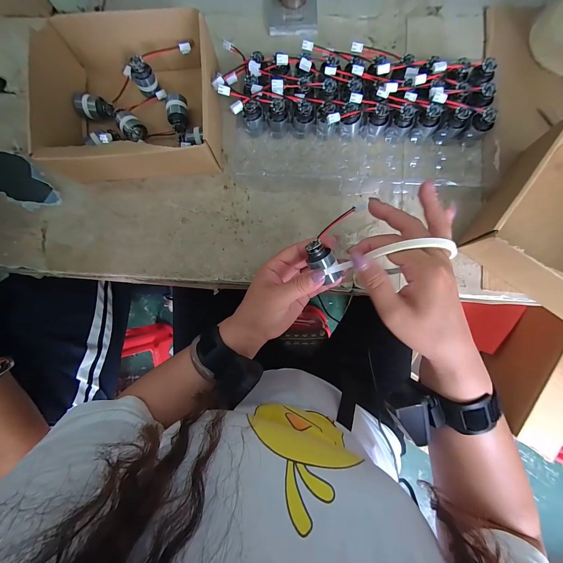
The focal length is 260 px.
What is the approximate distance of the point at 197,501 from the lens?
0.17m

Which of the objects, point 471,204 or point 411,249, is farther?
point 471,204

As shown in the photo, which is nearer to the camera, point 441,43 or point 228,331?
point 228,331

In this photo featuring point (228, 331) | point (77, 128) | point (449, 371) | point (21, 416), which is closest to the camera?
point (449, 371)

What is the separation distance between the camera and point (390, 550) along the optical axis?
0.572ft

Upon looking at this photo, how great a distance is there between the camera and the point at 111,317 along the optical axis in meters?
0.54

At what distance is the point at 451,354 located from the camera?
21.2cm

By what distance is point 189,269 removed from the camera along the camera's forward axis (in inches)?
13.88

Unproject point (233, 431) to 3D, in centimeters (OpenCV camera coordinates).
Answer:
(-4.1, 12.7, 22.2)

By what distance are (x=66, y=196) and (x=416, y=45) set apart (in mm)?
546

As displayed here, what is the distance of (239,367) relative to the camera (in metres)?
0.26

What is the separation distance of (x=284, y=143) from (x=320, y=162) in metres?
0.06

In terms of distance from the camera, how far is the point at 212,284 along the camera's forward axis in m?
0.36

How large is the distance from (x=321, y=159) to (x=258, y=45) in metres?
0.20

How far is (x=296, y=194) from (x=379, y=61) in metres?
0.19

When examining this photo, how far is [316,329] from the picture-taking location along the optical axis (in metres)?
0.55

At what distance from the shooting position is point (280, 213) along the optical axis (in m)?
0.36

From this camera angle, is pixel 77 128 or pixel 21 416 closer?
pixel 21 416

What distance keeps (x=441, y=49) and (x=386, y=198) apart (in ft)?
0.76

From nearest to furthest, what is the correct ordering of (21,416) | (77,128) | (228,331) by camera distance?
(228,331), (21,416), (77,128)

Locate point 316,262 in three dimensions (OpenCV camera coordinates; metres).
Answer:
(0.035, -0.019, 0.260)

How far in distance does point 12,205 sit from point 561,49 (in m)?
0.77

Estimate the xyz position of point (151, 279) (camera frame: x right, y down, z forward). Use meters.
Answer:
(-0.179, -0.003, 0.360)
